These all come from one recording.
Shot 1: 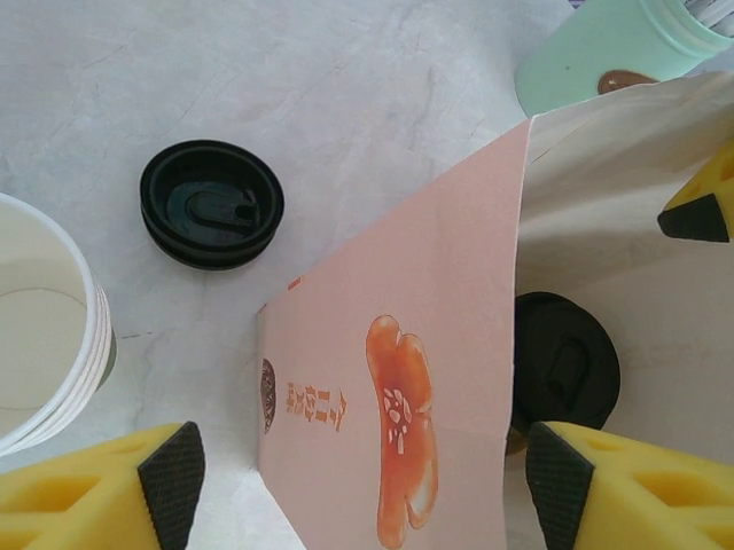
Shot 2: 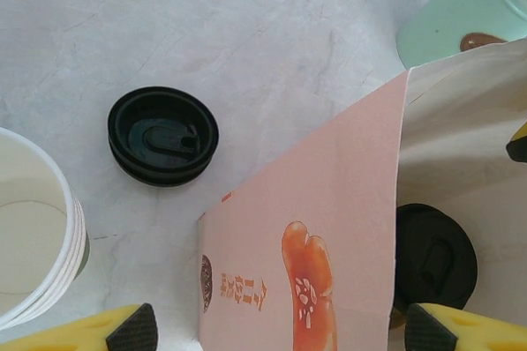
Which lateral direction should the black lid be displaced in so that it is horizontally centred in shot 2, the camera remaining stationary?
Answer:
right
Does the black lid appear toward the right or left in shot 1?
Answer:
left
